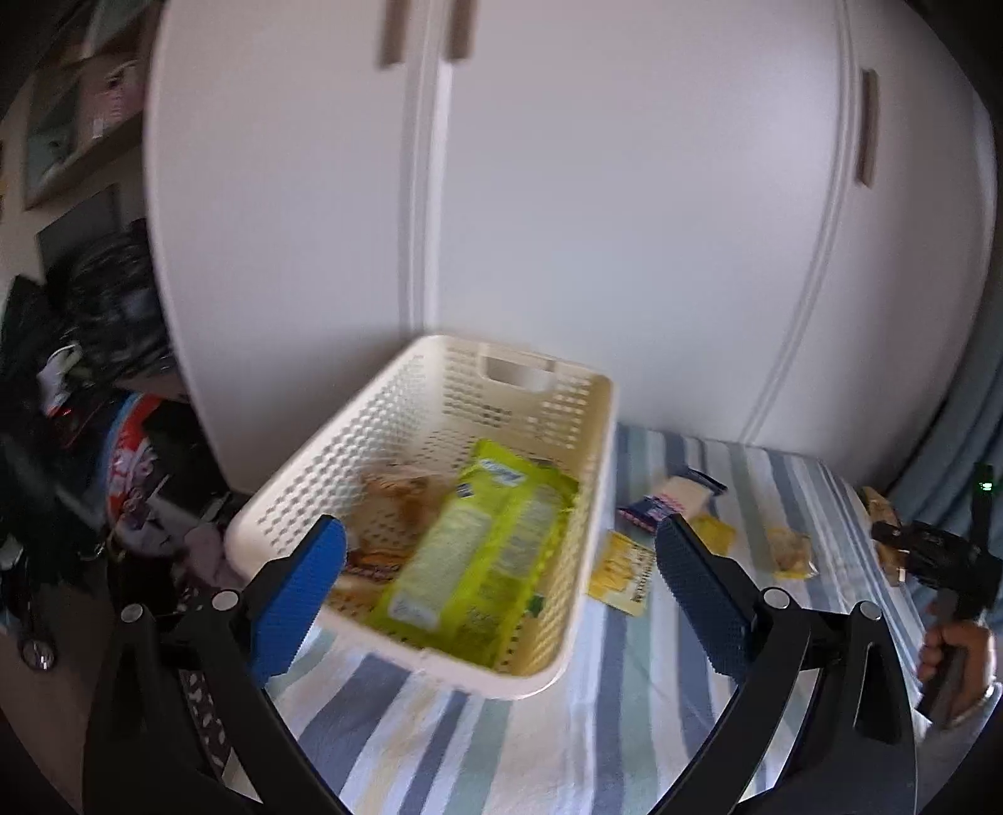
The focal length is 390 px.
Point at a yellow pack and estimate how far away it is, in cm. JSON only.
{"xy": [461, 595], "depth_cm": 18.8}
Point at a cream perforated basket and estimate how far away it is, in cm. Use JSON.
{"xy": [451, 392], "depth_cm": 39.6}
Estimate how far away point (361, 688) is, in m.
0.186
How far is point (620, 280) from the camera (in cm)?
34.6
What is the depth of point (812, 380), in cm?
36.3
